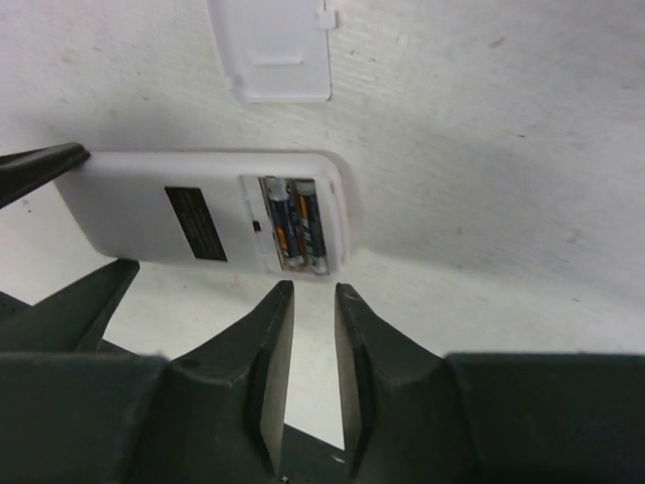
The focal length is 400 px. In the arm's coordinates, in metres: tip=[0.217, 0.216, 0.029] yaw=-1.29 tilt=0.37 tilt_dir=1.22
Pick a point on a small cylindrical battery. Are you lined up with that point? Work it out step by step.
Small cylindrical battery: pixel (305, 187)
Where the gripper would land: (325, 262)
Error right in the picture ≈ -0.008 m
Error up in the picture ≈ 0.034 m
Picture right, in the arm's axes = (cos(yaw), sin(yaw)) = (cos(-1.29), sin(-1.29)) = (0.277, -0.961)
Picture up, in the arm's axes = (-sin(yaw), cos(yaw)) = (0.961, 0.277)
Move = error right · picture right + error up · picture up = -0.008 · (0.277, -0.961) + 0.034 · (0.961, 0.277) = (0.030, 0.017) m
New position = tip + move = (0.217, 0.216) + (0.030, 0.017) = (0.247, 0.233) m
Distance to move = √(0.030² + 0.017²) = 0.034 m
Lined up (within 0.02 m)? 0.034 ≥ 0.02, so no
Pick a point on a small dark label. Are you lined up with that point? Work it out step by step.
Small dark label: pixel (188, 204)
Where the gripper would land: (325, 262)
Error right in the picture ≈ -0.055 m
Error up in the picture ≈ 0.021 m
Picture right, in the arm's axes = (cos(yaw), sin(yaw)) = (cos(-1.29), sin(-1.29)) = (0.277, -0.961)
Picture up, in the arm's axes = (-sin(yaw), cos(yaw)) = (0.961, 0.277)
Move = error right · picture right + error up · picture up = -0.055 · (0.277, -0.961) + 0.021 · (0.961, 0.277) = (0.005, 0.059) m
New position = tip + move = (0.217, 0.216) + (0.005, 0.059) = (0.222, 0.275) m
Distance to move = √(0.005² + 0.059²) = 0.059 m
Lined up (within 0.02 m)? 0.059 ≥ 0.02, so no
